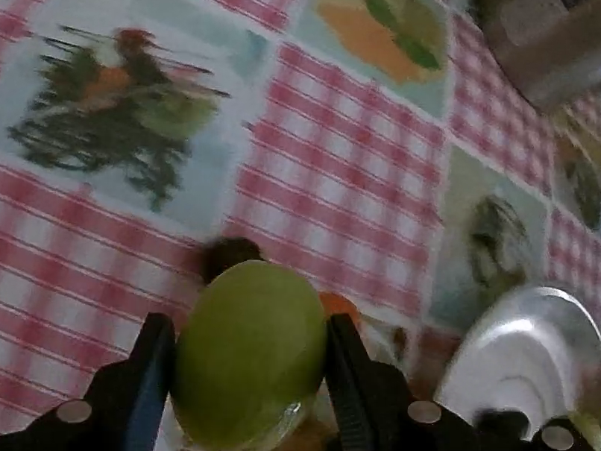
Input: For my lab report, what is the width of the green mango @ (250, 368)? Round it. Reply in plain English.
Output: That'd be about 4 centimeters.
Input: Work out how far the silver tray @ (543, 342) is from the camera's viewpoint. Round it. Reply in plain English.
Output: The depth is 27 centimeters.
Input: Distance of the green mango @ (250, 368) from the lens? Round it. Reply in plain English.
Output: It's about 10 centimeters away.
